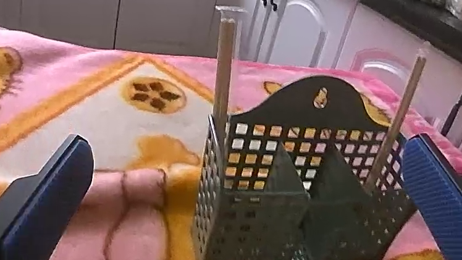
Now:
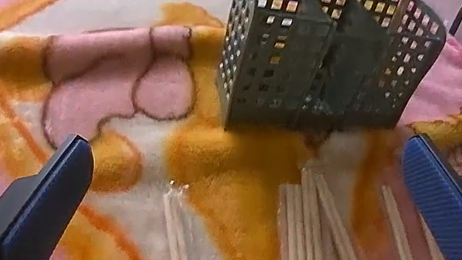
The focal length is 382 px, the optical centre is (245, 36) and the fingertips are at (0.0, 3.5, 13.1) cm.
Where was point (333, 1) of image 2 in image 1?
[311, 150]
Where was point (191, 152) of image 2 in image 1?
out of view
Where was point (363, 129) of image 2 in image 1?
out of view
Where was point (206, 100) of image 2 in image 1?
[181, 254]
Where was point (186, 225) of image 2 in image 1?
out of view
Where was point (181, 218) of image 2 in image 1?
out of view
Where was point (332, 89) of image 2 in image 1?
[312, 239]
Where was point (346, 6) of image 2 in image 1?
[324, 155]
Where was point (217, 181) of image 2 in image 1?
out of view
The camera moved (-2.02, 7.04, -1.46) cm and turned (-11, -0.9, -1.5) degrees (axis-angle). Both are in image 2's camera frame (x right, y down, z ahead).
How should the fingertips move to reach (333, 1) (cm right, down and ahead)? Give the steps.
Same point in image 1: (311, 150)
Lens distortion: too large to triangulate
Depth ~ 34.4 cm
Right of the camera ~ 8.1 cm
Down from the camera ~ -3.2 cm
Offset = (right, down, depth) - fingertips = (8.1, -3.2, 34.4) - (0.0, 3.5, 13.1) = (8.1, -6.7, 21.3) cm
Between the fingers? no
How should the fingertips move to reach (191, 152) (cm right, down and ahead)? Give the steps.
Same point in image 1: out of view, so can't triangulate
Depth ~ 26.8 cm
Right of the camera ~ -4.0 cm
Down from the camera ~ 8.5 cm
Offset = (right, down, depth) - fingertips = (-4.0, 8.5, 26.8) - (0.0, 3.5, 13.1) = (-4.0, 5.0, 13.7) cm
Between the fingers? no
